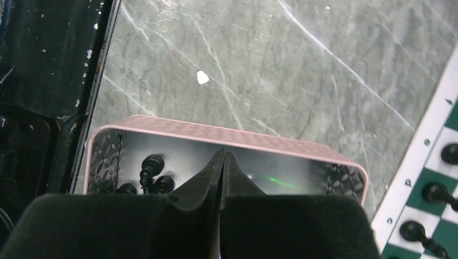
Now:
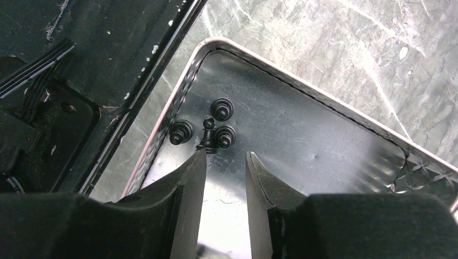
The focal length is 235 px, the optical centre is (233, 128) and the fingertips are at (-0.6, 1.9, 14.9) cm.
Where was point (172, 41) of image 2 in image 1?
[104, 45]
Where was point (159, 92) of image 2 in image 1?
[104, 92]
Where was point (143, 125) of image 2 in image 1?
[100, 126]
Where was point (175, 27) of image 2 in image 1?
[103, 30]
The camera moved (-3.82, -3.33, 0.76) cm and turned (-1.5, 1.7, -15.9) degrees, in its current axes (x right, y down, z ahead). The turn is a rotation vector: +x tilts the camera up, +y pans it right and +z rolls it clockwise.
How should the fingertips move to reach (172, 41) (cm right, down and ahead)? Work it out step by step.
Same point in image 1: (104, 45)
Lens distortion: small
Corrected for the turn = (104, 45) rotated by (1.5, -1.7, 15.9) degrees = (123, 3)
Shift in x = 123 − 172 = -49 px
Pixels from centre = 123 − 233 = -110 px
Depth = (focal length × move right − pixels from centre × move ahead) ÷ shift = (235 × (-3.82) − (-110) × 0.76) ÷ (-49) = (-897.7 − (-83.6)) ÷ (-49) = -814.1 ÷ (-49) = 16.6 cm
Right of the camera = (x − centre x) × depth ÷ focal length = (172 − 233) × 16.6 ÷ 235 = -4.3 cm
Down from the camera = (y − centre y) × depth ÷ focal length = (41 − 128) × 16.6 ÷ 235 = -6.1 cm
From the fingertips = (right, down, depth) − fingertips = (-4.3, -6.1, 16.6) − (-0.6, 1.9, 14.9) = (-3.7, -8.0, 1.7) cm
Would closing now pinch that exact spot? no
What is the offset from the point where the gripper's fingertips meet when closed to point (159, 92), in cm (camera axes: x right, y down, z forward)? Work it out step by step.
Same point in image 1: (104, 92)
Lens distortion: small
Corrected for the turn = (104, 92) rotated by (1.5, -1.7, 15.9) degrees = (110, 49)
Shift in x = 110 − 159 = -49 px
Pixels from centre = 110 − 233 = -123 px
Depth = (focal length × move right − pixels from centre × move ahead) ÷ shift = (235 × (-3.82) − (-123) × 0.76) ÷ (-49) = (-897.7 − (-93.48)) ÷ (-49) = -804.22 ÷ (-49) = 16.4 cm
Right of the camera = (x − centre x) × depth ÷ focal length = (159 − 233) × 16.4 ÷ 235 = -5.2 cm
Down from the camera = (y − centre y) × depth ÷ focal length = (92 − 128) × 16.4 ÷ 235 = -2.5 cm
From the fingertips = (right, down, depth) − fingertips = (-5.2, -2.5, 16.4) − (-0.6, 1.9, 14.9) = (-4.6, -4.4, 1.5) cm
Would closing now pinch that exact spot? no
